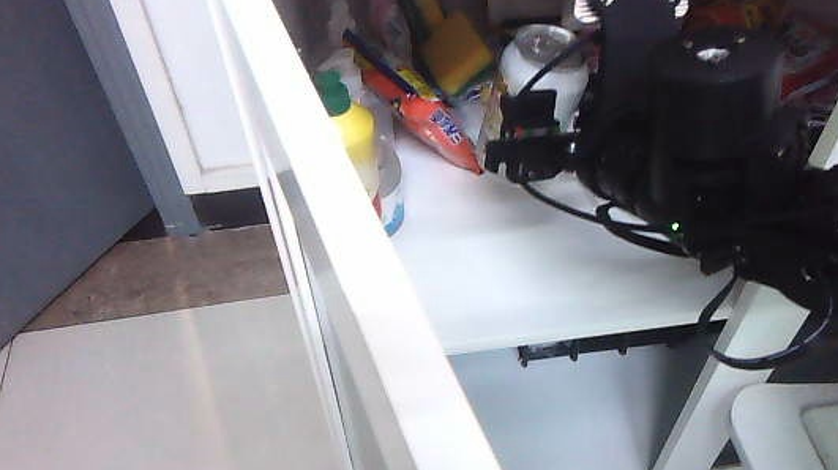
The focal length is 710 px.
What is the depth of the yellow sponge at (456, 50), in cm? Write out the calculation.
Physical size ≈ 7.2 cm
Edges: (431, 70), (478, 35)
Size in the image = √((478 − 431)² + (70 − 35)²) = 59 px
Depth = focal length × physical size ÷ size in the image = 710 × 7.2 ÷ 59 = 86.6 cm
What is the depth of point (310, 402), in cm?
124.7
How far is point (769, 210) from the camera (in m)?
0.35
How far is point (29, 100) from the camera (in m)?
1.13
